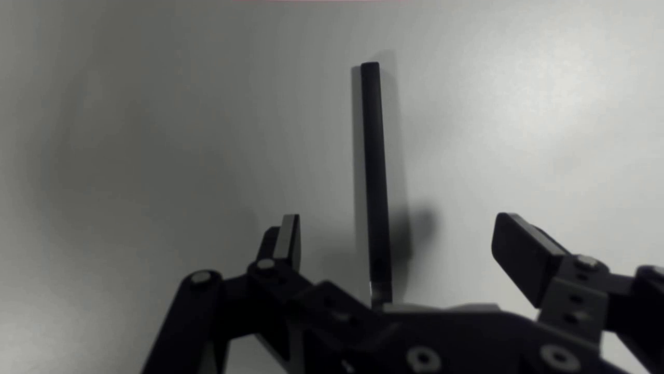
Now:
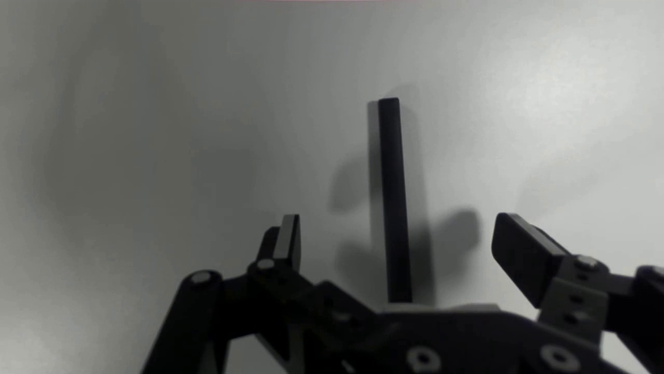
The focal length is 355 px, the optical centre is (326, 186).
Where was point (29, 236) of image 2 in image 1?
[39, 189]
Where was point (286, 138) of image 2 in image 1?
[278, 100]
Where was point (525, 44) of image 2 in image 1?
[492, 17]
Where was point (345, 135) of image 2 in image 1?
[331, 98]
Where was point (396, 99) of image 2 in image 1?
[376, 64]
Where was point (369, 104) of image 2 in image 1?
[352, 69]
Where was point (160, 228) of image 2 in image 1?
[161, 183]
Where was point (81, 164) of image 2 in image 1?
[89, 123]
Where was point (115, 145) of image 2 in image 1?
[121, 105]
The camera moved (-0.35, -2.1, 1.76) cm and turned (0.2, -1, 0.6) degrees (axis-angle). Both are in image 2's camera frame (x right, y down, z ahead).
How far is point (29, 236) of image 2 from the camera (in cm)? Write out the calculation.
Same point in image 1: (39, 189)
Lens distortion: small
With the camera's turn undone = (39, 189) rotated by (-0.2, 1, -0.6) degrees = (49, 193)
Disparity in y = 193 - 236 = -43 px
Pixels from centre = 193 - 186 = 7 px
Depth = (focal length * move down - pixels from centre * move ahead) / disparity = (355 * (-2.1) - 7 * 1.76) / (-43) = (-745.5 - 12.32) / (-43) = -757.82 / (-43) = 17.6 cm
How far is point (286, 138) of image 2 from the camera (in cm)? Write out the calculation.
Same point in image 1: (278, 100)
Lens distortion: small
With the camera's turn undone = (278, 100) rotated by (-0.2, 1, -0.6) degrees = (283, 102)
Disparity in y = 102 - 138 = -36 px
Pixels from centre = 102 - 186 = -84 px
Depth = (focal length * move down - pixels from centre * move ahead) / disparity = (355 * (-2.1) - (-84) * 1.76) / (-36) = (-745.5 - (-147.84)) / (-36) = -597.66 / (-36) = 16.6 cm
